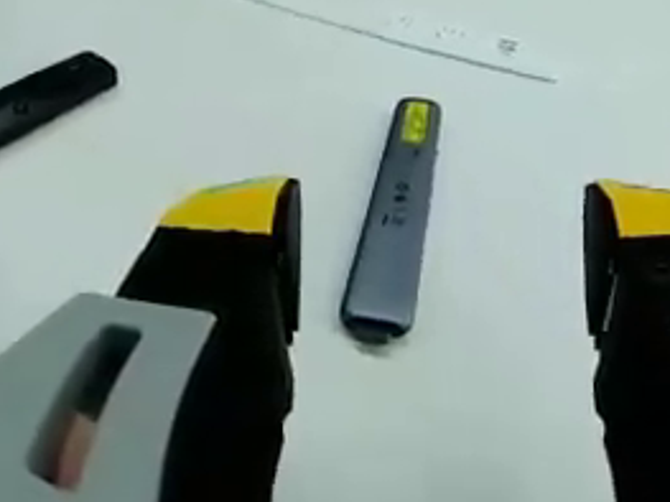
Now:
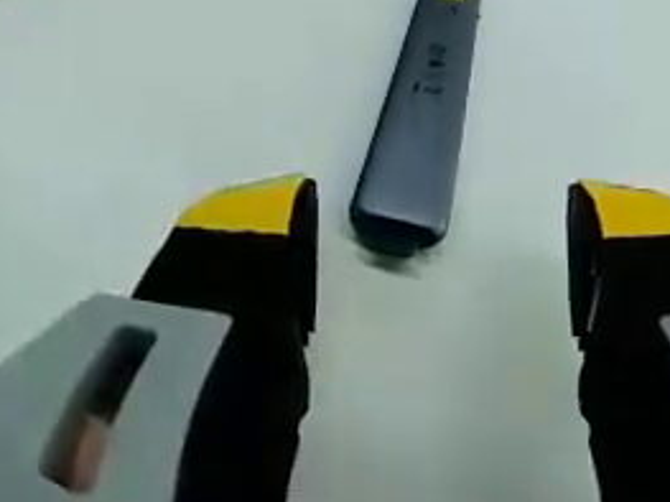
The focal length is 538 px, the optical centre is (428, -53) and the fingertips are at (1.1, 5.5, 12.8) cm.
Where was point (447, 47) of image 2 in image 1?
[409, 184]
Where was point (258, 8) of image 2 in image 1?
[253, 156]
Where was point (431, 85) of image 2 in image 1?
[397, 216]
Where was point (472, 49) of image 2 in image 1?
[432, 184]
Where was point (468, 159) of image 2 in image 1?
[430, 274]
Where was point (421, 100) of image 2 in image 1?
[389, 230]
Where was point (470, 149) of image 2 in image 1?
[432, 266]
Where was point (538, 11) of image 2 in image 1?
[497, 141]
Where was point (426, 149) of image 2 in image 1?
[394, 267]
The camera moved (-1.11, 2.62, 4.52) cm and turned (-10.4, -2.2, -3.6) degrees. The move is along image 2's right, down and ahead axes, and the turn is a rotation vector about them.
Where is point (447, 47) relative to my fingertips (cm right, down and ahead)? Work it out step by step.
Same point in image 1: (409, 184)
Lens distortion: too large to triangulate
Depth by eye: about 18.1 cm
Right of the camera = (x - centre x) * depth / focal length = (447 - 428) * 18.1 / 538 = 0.6 cm
Down from the camera = (y - centre y) * depth / focal length = (47 - (-53)) * 18.1 / 538 = 3.4 cm
Offset = (right, down, depth) - fingertips = (0.6, 3.4, 18.1) - (1.1, 5.5, 12.8) = (-0.5, -2.1, 5.3) cm
Would the fingertips close on that exact spot? no
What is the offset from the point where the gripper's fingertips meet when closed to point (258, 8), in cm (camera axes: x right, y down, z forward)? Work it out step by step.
Same point in image 1: (253, 156)
Lens distortion: too large to triangulate
Depth by eye: about 20.3 cm
Right of the camera: about -6.7 cm
Down from the camera: about 2.4 cm
Offset = (right, down, depth) - fingertips = (-6.7, 2.4, 20.3) - (1.1, 5.5, 12.8) = (-7.8, -3.1, 7.5) cm
Would the fingertips close on that exact spot? no
